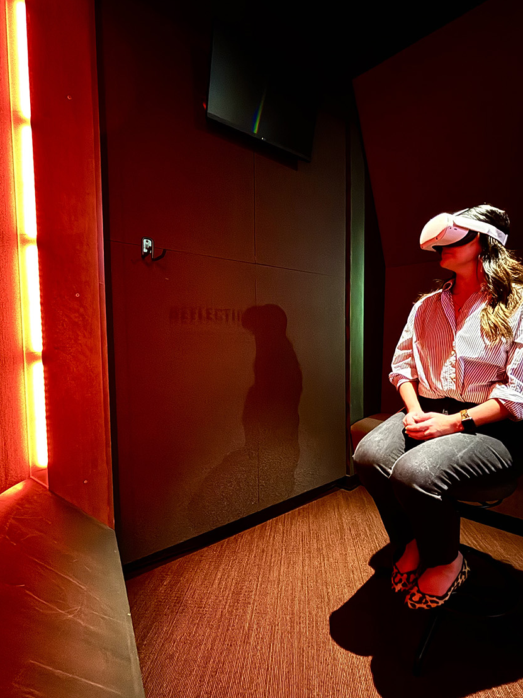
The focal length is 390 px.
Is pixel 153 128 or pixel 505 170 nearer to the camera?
pixel 153 128

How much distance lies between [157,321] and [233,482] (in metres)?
1.04

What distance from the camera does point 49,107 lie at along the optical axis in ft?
4.77

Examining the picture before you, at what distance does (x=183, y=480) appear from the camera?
2.07 m

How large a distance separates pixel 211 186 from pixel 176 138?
28cm

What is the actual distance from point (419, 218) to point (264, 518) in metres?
2.31

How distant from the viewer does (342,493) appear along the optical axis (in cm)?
282

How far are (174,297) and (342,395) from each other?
1525mm

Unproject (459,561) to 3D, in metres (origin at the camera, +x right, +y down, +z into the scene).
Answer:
(0.65, 0.70, 1.25)

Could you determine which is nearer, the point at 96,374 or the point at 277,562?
the point at 96,374

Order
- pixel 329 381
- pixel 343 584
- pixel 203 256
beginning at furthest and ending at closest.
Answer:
pixel 329 381, pixel 203 256, pixel 343 584

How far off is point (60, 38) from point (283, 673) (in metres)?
2.39

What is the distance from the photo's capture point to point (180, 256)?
2.06 meters

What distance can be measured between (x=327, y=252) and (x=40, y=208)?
1.88 meters

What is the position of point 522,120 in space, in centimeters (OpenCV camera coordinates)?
(149, -130, 219)

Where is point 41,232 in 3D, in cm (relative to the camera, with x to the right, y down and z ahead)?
(-80, -42, 144)

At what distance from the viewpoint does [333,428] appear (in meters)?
2.88

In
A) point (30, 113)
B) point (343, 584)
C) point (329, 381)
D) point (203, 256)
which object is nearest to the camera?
point (30, 113)

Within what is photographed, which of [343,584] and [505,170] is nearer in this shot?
[343,584]

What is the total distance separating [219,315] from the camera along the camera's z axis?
87.6 inches

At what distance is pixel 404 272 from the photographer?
290 centimetres

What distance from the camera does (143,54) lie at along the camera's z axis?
6.25 feet

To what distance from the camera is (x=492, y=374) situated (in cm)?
133
